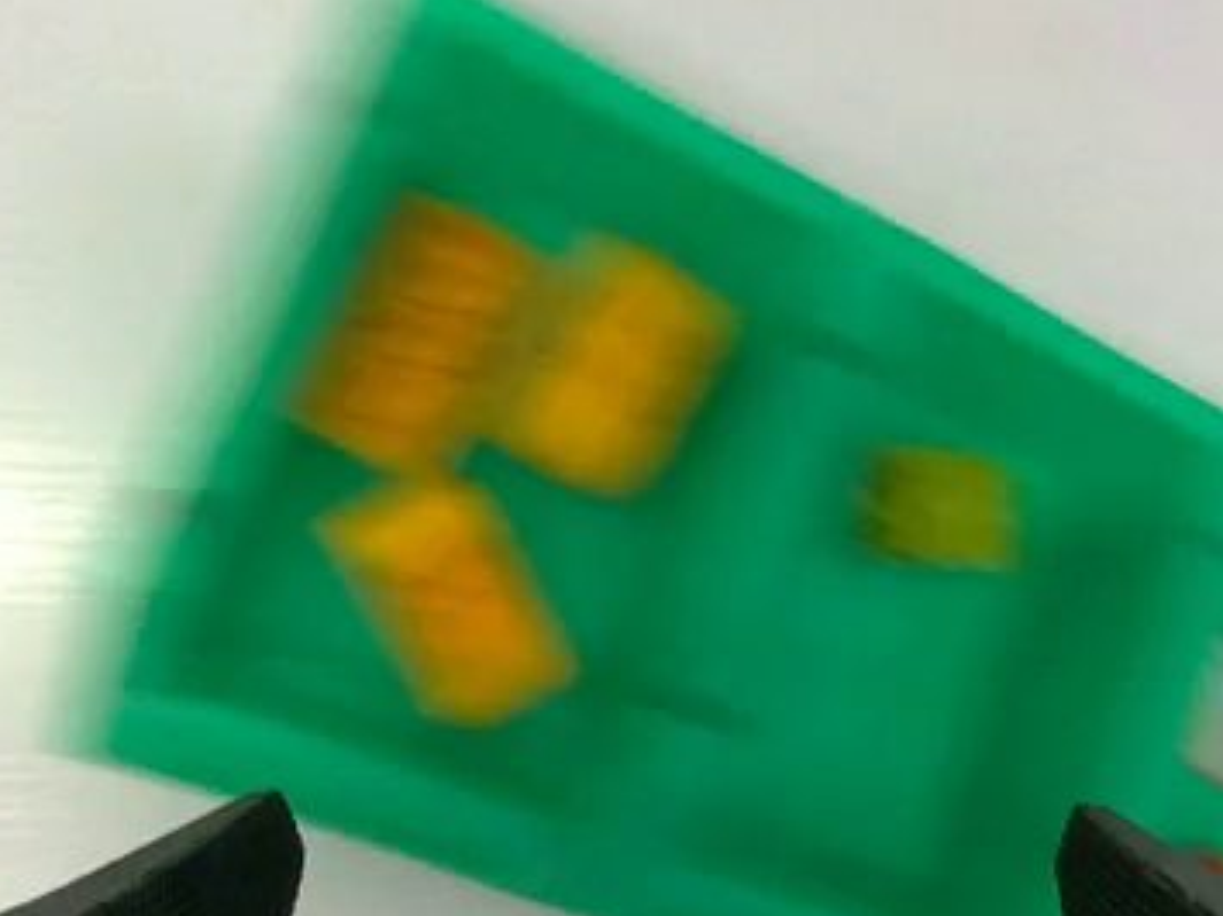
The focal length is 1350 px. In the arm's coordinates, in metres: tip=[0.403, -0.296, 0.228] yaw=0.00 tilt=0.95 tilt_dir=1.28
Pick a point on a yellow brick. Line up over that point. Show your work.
Yellow brick: pixel (428, 549)
Where the gripper would land: (407, 739)
Offset right in the image: about 0.001 m
Offset up in the image: about 0.046 m
Image right, in the arm's axes = (cos(yaw), sin(yaw)) = (cos(0.00), sin(0.00)) = (1.000, 0.000)
Image up, in the arm's axes = (-sin(yaw), cos(yaw)) = (0.000, 1.000)
Move = offset right * image right + offset up * image up = 0.001 * (1.000, 0.000) + 0.046 * (0.000, 1.000) = (0.001, 0.046) m
Goal = tip + move = (0.403, -0.296) + (0.001, 0.046) = (0.404, -0.250) m
Length of the move = sqrt(0.001^2 + 0.046^2) = 0.046 m
Lined up before the move (within 0.02 m)? 0.046 >= 0.02, so no
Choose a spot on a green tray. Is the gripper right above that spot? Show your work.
Green tray: pixel (818, 755)
Where the gripper would land: (407, 739)
Offset right in the image: about 0.114 m
Offset up in the image: about -0.005 m
Image right, in the arm's axes = (cos(yaw), sin(yaw)) = (cos(0.00), sin(0.00)) = (1.000, 0.000)
Image up, in the arm's axes = (-sin(yaw), cos(yaw)) = (0.000, 1.000)
Move = offset right * image right + offset up * image up = 0.114 * (1.000, 0.000) + (-0.005) * (0.000, 1.000) = (0.114, -0.005) m
Goal = tip + move = (0.403, -0.296) + (0.114, -0.005) = (0.517, -0.301) m
Length of the move = sqrt(0.114^2 + (-0.005)^2) = 0.114 m
Lined up (within 0.02 m)? 0.114 >= 0.02, so no
